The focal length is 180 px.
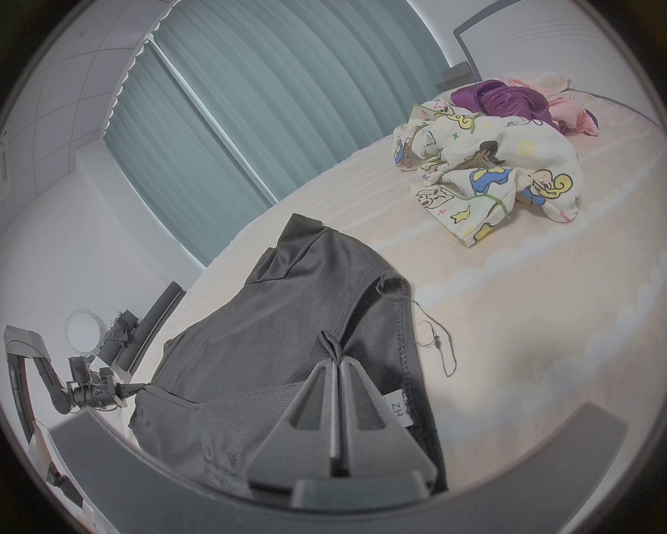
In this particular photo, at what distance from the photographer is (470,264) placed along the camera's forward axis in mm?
107

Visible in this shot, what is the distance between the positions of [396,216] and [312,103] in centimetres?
140.4

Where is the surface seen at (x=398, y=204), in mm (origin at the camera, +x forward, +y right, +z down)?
(221, 86, -82)

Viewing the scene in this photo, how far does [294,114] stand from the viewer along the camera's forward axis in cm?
107.6

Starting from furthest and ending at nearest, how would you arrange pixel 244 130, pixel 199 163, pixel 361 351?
pixel 199 163, pixel 244 130, pixel 361 351

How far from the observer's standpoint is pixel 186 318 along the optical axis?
19.12 inches

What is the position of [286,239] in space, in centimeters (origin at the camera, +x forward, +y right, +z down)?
(27.5, -7.4, -4.3)

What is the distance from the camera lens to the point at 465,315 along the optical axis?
0.087m

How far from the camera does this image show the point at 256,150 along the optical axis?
126.5cm

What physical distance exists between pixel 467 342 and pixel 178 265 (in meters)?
2.731

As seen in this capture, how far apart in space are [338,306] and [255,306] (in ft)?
0.445

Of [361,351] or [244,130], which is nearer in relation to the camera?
[361,351]

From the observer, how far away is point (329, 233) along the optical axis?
227mm

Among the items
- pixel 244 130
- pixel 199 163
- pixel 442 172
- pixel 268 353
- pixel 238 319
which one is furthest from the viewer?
pixel 199 163

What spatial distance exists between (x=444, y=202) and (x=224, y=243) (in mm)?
2279

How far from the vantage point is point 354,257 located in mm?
160

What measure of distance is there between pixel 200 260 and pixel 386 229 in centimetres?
271.1

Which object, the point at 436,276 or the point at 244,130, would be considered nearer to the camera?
the point at 436,276

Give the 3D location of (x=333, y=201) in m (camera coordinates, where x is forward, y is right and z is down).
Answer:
(0.402, 0.001, -0.152)

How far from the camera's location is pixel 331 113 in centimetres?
106.3

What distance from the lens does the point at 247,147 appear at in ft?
4.095

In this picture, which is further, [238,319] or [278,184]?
[278,184]

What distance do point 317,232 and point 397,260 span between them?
14.3 cm
